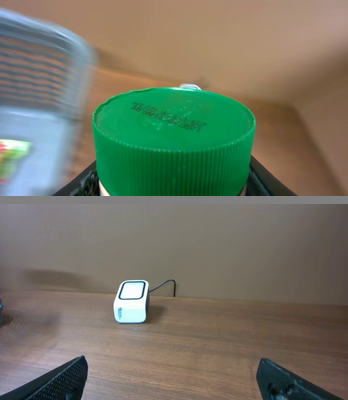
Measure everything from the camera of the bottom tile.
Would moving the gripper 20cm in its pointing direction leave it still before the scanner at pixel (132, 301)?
Yep.

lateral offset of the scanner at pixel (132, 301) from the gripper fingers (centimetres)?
11.2cm left.

